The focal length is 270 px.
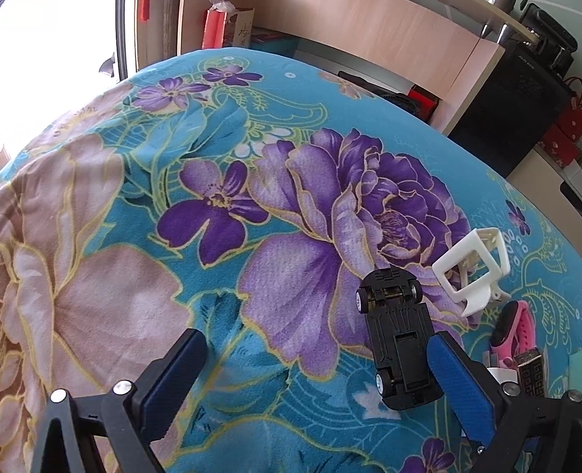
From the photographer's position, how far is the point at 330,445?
9.4 cm

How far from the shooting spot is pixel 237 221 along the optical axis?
0.150 metres

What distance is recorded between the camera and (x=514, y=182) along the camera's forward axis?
91.2 centimetres

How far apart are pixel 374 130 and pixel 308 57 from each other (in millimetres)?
1424

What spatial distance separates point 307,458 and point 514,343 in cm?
18.1

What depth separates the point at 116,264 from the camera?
0.399 ft

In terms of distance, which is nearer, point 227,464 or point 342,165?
point 227,464

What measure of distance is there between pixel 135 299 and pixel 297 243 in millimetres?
94

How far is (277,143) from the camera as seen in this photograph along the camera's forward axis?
0.196m

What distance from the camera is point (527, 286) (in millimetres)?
173

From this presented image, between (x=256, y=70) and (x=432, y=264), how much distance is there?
27.9 cm

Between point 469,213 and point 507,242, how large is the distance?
5.3 cm

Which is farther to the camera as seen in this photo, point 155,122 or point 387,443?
point 155,122

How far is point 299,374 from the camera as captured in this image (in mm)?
112

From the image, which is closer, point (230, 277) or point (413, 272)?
point (230, 277)

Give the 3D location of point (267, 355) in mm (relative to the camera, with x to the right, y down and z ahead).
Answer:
(-12, 55, 115)

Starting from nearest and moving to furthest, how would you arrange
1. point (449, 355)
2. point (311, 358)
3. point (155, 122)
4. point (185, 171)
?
1. point (449, 355)
2. point (311, 358)
3. point (185, 171)
4. point (155, 122)

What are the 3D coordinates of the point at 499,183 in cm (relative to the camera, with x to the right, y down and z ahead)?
(24.8, -6.9, 24.5)

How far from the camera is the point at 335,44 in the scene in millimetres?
1051

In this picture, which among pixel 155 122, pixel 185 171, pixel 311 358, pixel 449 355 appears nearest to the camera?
pixel 449 355

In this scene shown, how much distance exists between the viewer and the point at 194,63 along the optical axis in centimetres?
26.4

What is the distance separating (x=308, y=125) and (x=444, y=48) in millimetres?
1138

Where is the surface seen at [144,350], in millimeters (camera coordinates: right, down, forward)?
(-70, 52, 103)
